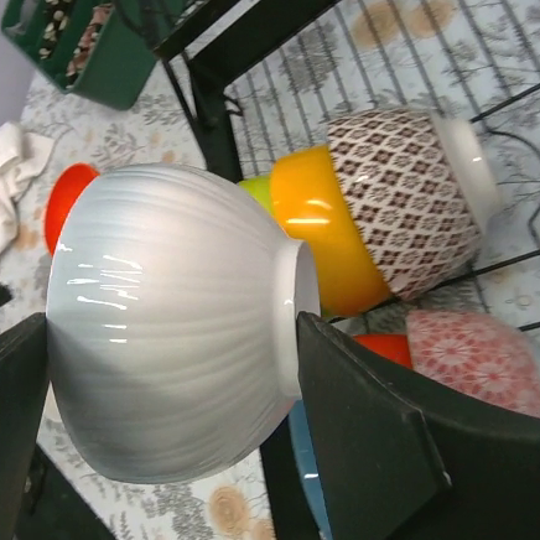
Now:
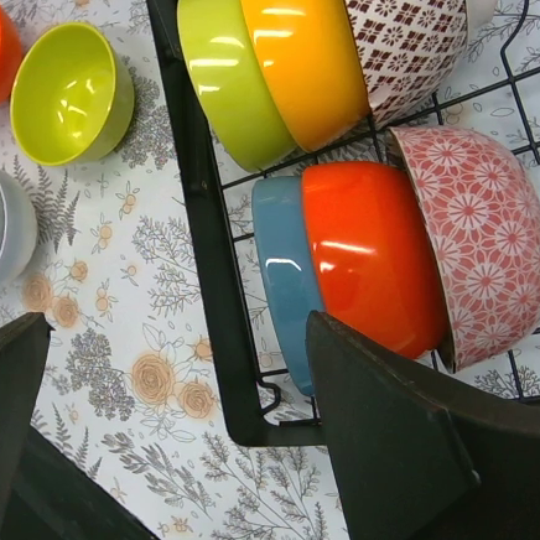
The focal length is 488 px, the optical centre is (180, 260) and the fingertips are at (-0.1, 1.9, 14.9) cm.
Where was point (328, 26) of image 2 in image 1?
[346, 229]
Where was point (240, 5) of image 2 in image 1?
[274, 209]
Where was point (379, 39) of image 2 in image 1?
[387, 242]
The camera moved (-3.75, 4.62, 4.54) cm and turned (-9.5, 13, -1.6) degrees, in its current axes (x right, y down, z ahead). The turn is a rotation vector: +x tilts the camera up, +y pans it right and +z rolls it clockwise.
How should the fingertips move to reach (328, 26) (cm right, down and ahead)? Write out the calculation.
Same point in image 1: (346, 229)
Lens distortion: small
Without the rotation = (346, 229) rotated by (9.5, -13, 1.6) degrees = (234, 152)
Disparity in y = 152 - 26 = 126 px
Pixels from centre = 152 - 260 = -108 px
Depth = (focal length · move down - pixels from centre · move ahead) / disparity = (488 · 4.62 - (-108) · 4.54) / 126 = (2254.56 - (-490.32)) / 126 = 2744.88 / 126 = 21.8 cm
Right of the camera ≈ 6.7 cm
Down from the camera ≈ -10.5 cm
From the fingertips = (right, down, depth) - fingertips = (6.7, -10.5, 21.8) - (-0.1, 1.9, 14.9) = (6.8, -12.4, 6.9) cm
Between the fingers? no
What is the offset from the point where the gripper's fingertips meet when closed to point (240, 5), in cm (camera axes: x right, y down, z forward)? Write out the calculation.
Same point in image 1: (274, 209)
Lens distortion: small
Without the rotation = (274, 209) rotated by (9.5, -13, 1.6) degrees = (166, 128)
Disparity in y = 128 - 5 = 123 px
Pixels from centre = 128 - 260 = -132 px
Depth = (focal length · move down - pixels from centre · move ahead) / disparity = (488 · 4.62 - (-132) · 4.54) / 123 = (2254.56 - (-599.28)) / 123 = 2853.84 / 123 = 23.2 cm
Right of the camera = (x - centre x) · depth / focal length = (240 - 180) · 23.2 / 488 = 2.9 cm
Down from the camera = (y - centre y) · depth / focal length = (5 - 260) · 23.2 / 488 = -12.1 cm
From the fingertips = (right, down, depth) - fingertips = (2.9, -12.1, 23.2) - (-0.1, 1.9, 14.9) = (3.0, -14.0, 8.3) cm
Between the fingers? no
